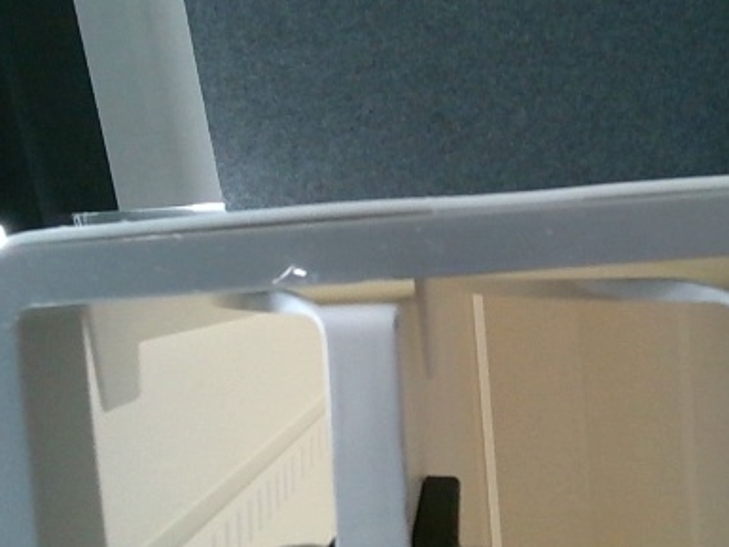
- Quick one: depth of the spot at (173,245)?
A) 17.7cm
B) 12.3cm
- B
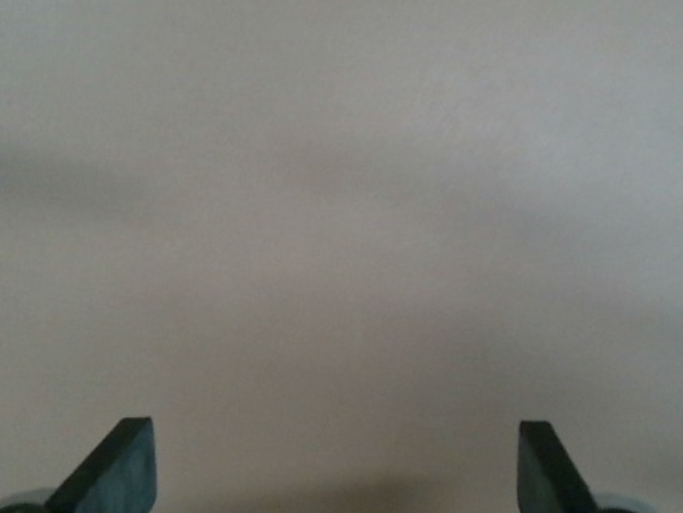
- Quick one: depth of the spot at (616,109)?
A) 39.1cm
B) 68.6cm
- A
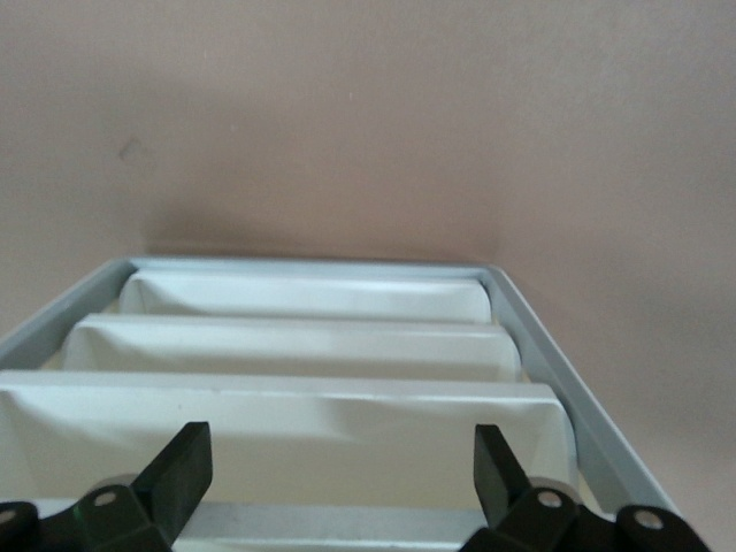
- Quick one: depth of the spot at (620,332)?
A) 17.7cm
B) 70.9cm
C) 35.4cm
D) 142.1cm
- C
